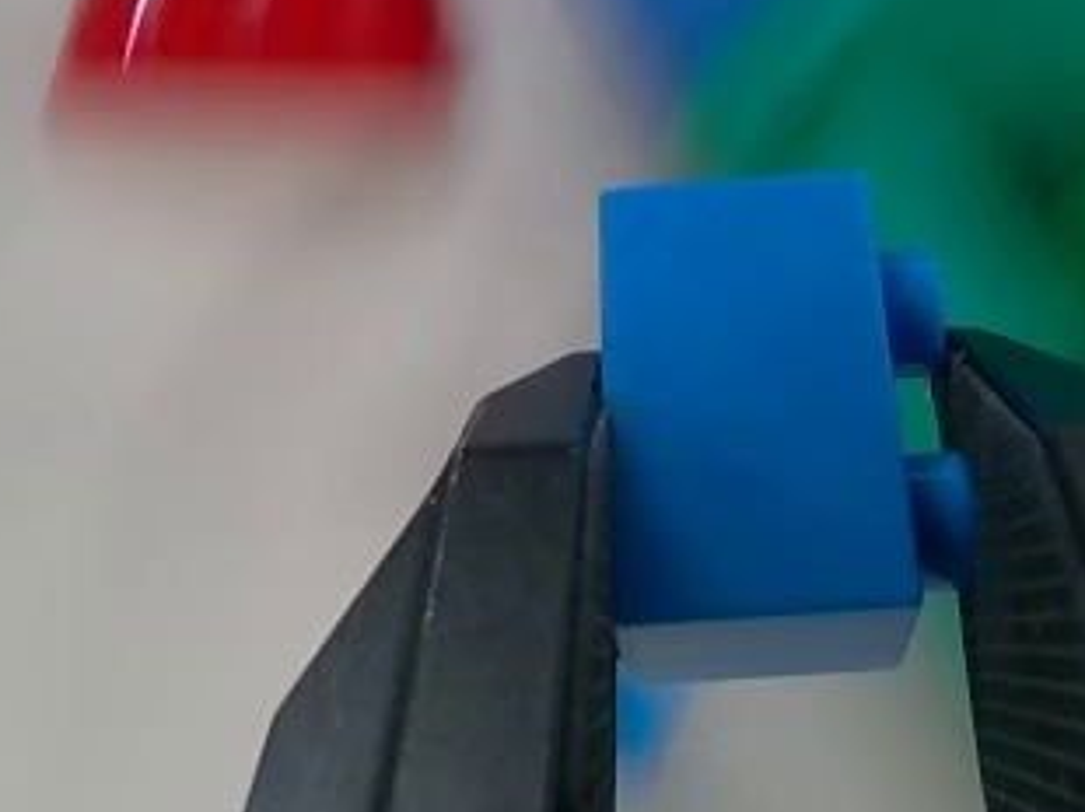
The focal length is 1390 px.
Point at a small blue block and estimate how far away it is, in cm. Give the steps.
Pixel: (747, 470)
Edge pixels: (768, 179), (800, 674)
Size in the image = sqrt((800 - 768)**2 + (674 - 179)**2) = 496 px
True size ~ 3.5 cm
Depth = focal length * true size / size in the image = 1390 * 3.5 / 496 = 9.8 cm
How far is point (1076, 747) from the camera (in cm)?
6.6
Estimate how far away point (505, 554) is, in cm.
7.0
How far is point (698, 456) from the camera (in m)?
0.091
